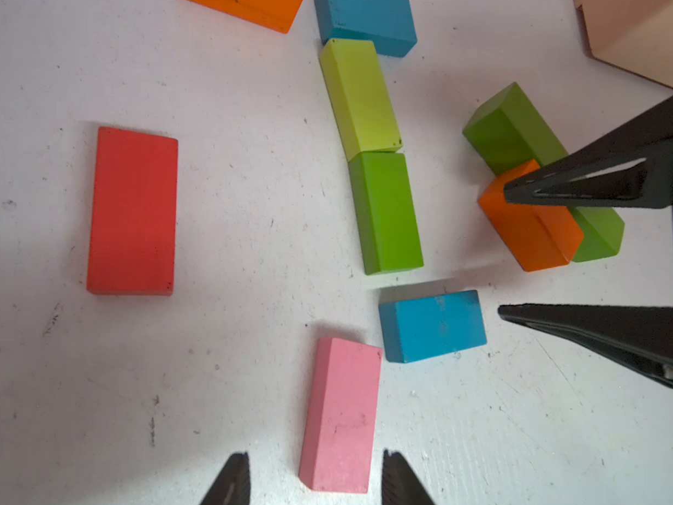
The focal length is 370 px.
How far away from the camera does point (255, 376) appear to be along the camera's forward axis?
160 mm

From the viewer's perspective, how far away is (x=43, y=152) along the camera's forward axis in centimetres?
13.9

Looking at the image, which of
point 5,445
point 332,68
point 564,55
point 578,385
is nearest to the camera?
point 5,445

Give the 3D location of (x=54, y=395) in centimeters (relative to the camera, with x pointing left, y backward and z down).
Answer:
(10.3, -12.5, 4.9)

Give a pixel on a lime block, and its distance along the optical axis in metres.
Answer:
(359, 94), 0.202 metres

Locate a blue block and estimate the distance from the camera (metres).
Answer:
(365, 15), 0.215 metres

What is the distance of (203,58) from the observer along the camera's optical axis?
0.179 metres

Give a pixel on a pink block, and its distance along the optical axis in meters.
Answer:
(340, 415), 0.161 meters

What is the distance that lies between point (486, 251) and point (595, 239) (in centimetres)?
7.9

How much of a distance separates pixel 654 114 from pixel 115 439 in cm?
25.7

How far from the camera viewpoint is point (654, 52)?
35.2 cm

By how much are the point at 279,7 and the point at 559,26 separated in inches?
11.21

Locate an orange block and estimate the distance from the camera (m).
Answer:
(530, 229), 0.238 m

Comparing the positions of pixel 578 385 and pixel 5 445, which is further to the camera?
pixel 578 385

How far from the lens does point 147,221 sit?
0.139 m

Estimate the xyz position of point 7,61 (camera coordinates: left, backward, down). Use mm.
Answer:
(131, -139, -71)

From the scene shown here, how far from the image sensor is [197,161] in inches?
6.58

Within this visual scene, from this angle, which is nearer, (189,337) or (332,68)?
(189,337)

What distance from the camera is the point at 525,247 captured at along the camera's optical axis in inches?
9.71

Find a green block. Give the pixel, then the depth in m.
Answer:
(385,211), 0.195 m

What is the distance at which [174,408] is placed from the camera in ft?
0.467

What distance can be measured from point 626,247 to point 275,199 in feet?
1.016
